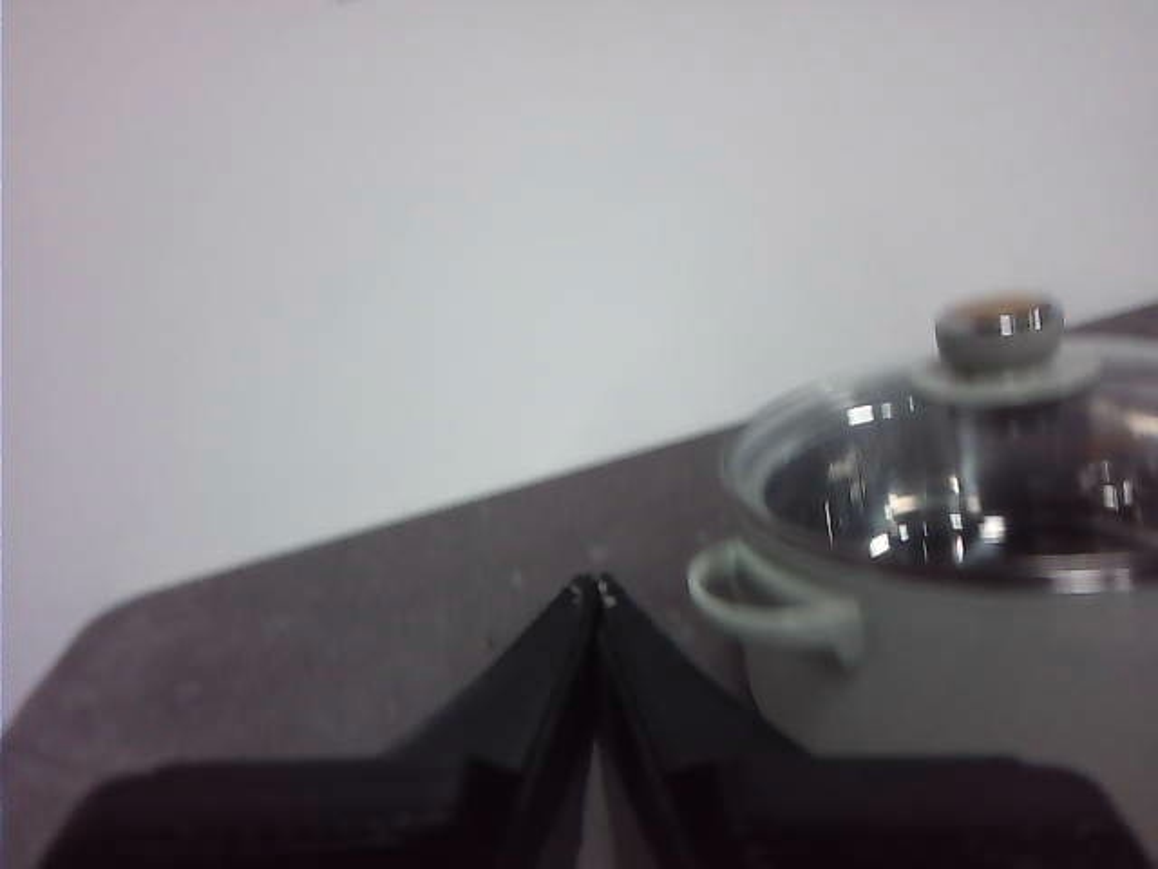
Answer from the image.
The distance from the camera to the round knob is 316 millimetres.
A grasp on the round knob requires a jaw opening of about 31 millimetres.
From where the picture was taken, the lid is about 405 millimetres away.
